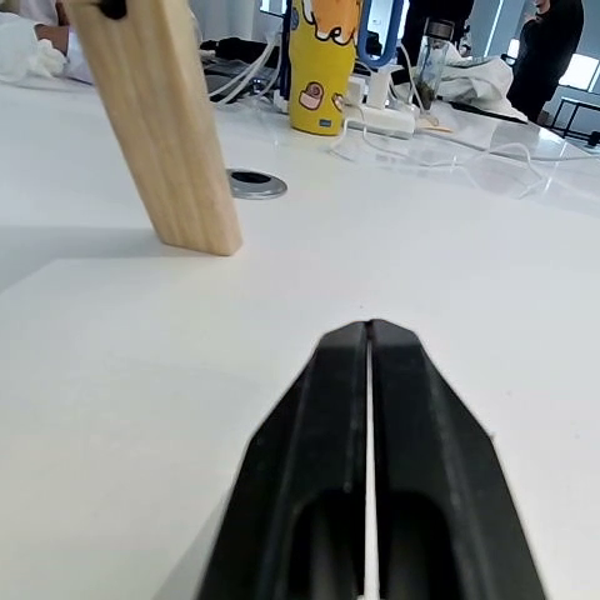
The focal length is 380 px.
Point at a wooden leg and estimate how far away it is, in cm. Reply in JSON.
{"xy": [143, 59], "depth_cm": 12.8}
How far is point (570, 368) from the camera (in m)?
0.165
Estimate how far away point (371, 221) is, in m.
0.266
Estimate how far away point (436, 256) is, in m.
0.236
